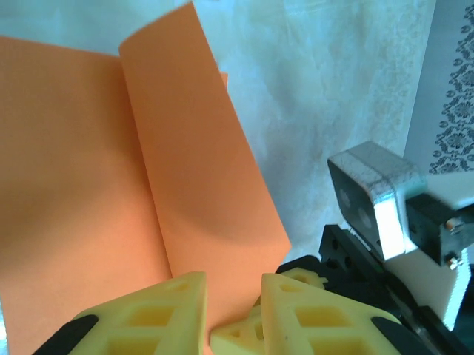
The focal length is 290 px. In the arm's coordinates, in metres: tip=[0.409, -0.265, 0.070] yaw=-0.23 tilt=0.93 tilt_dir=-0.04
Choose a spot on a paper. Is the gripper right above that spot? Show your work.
Paper: at (173, 95)
Going straight down, the gripper lands at: (140, 239)
Offset right in the image ≈ 0.000 m
Offset up in the image ≈ 0.058 m
Image right, in the arm's axes = (cos(yaw), sin(yaw)) = (cos(-0.23), sin(-0.23)) = (0.974, -0.228)
Image up, in the arm's axes = (-sin(yaw), cos(yaw)) = (0.228, 0.974)
Move = offset right × image right + offset up × image up = 0.000 × (0.974, -0.228) + 0.058 × (0.228, 0.974) = (0.013, 0.056) m
New position = tip + move = (0.409, -0.265) + (0.013, 0.056) = (0.422, -0.209) m
Distance to move = √(0.013² + 0.056²) = 0.057 m
Lined up (within 0.02 m)? 0.057 ≥ 0.02, so no
